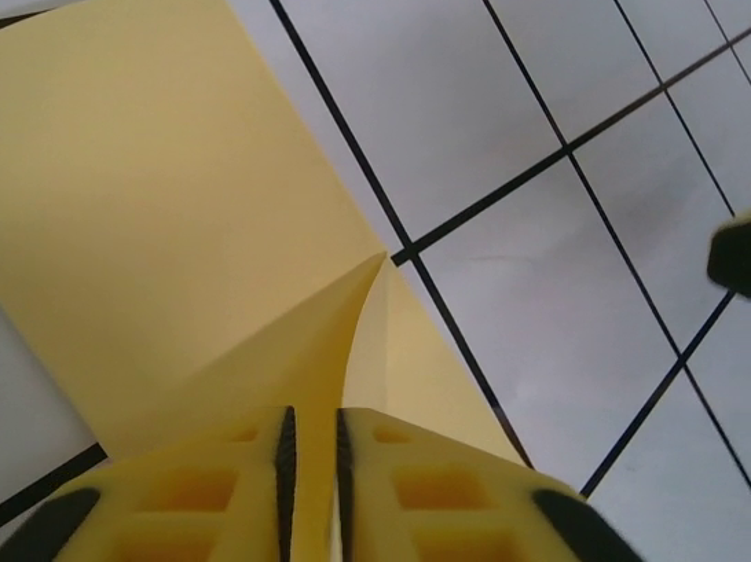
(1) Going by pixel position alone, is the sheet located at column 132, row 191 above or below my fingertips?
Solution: In the shot, the sheet located at column 132, row 191 is above the fingertips.
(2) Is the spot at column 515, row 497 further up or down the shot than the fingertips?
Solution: The spot at column 515, row 497 is further down in the shot.
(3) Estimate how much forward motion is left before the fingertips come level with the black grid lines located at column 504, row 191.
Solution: Something like 117 mm.
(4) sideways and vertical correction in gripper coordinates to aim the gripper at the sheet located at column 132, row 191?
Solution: It's 46 mm left and 22 mm up.
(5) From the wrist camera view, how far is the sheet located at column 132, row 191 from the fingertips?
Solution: approx 76 mm
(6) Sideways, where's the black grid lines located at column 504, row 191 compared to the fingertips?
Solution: From here, 70 mm right.
